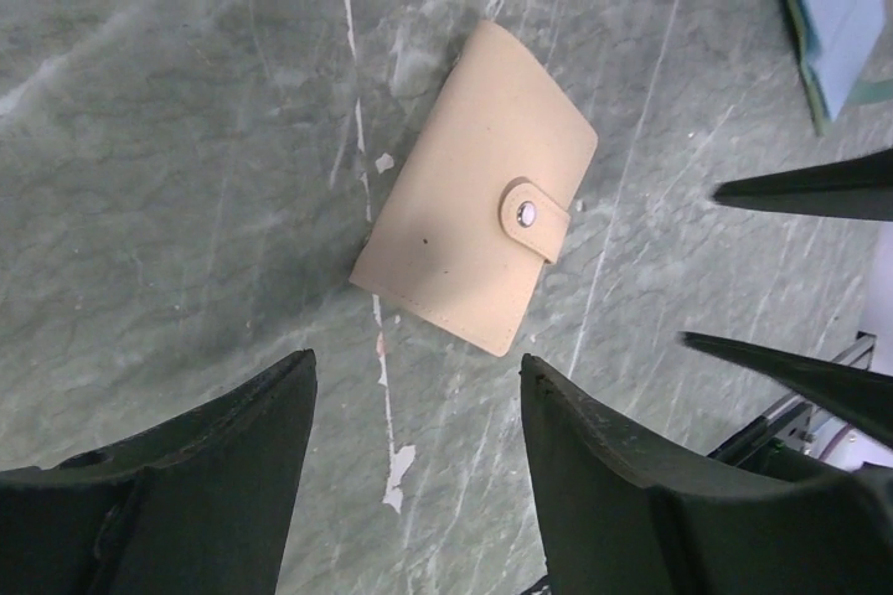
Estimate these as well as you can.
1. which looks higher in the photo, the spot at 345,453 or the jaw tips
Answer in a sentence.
In the photo, the jaw tips appear higher than the spot at 345,453.
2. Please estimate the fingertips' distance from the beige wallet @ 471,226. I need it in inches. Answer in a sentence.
The gap between the jaw tips and the beige wallet @ 471,226 is about 2.7 inches.
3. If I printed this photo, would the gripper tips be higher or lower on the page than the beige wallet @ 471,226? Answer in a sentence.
In the photo, the gripper tips appear lower than the beige wallet @ 471,226.
